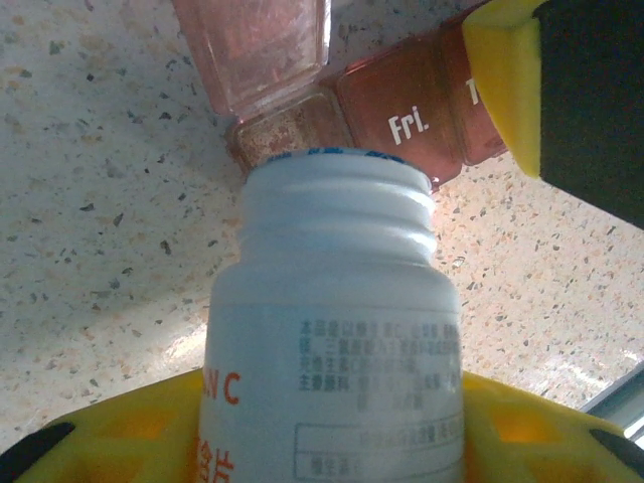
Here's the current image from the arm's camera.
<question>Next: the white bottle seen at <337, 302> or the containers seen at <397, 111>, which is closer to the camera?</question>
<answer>The white bottle.</answer>
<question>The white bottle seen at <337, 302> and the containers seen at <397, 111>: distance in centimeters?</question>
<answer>6.3 cm.</answer>
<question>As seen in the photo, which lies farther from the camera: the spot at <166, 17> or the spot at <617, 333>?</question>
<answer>The spot at <617, 333>.</answer>
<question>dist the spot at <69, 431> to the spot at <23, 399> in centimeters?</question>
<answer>6.5 cm.</answer>
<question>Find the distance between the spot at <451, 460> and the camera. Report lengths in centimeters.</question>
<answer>6.1 cm.</answer>
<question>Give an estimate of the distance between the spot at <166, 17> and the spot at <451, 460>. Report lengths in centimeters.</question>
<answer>11.2 cm.</answer>
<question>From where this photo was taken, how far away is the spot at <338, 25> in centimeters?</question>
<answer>11.0 cm.</answer>
